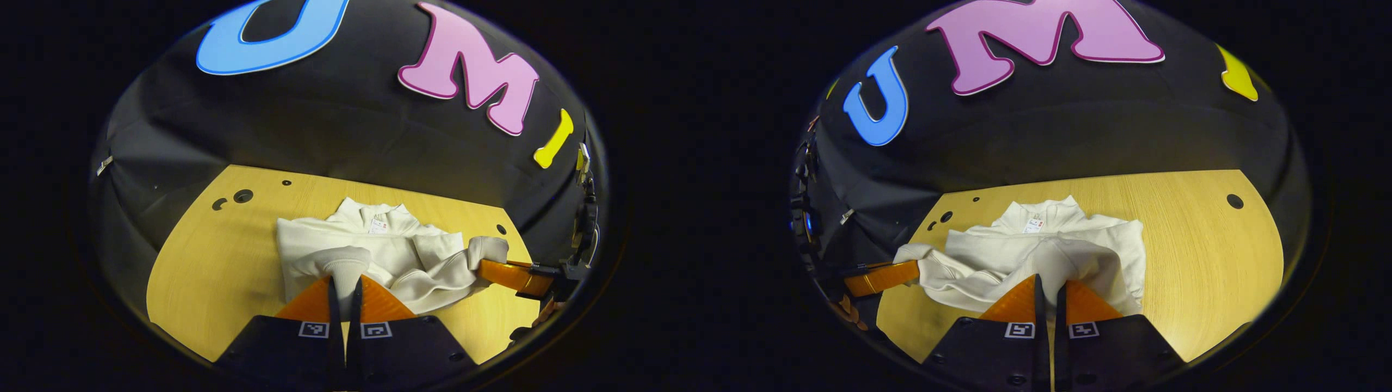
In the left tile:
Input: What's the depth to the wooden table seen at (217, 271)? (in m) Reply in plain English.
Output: Its depth is about 0.219m.
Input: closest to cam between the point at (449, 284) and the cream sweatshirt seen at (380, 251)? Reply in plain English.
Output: Closer: the point at (449, 284)
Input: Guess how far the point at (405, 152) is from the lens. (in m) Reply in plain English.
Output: Its depth is about 0.354m.
